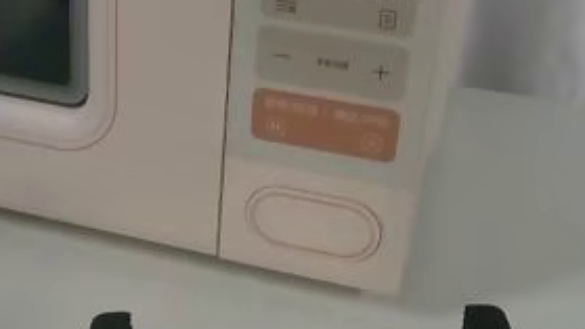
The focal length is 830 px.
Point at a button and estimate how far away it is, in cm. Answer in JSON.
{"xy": [315, 223], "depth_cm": 34.3}
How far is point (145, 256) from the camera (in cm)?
38.1
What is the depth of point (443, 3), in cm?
29.6
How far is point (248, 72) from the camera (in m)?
0.33
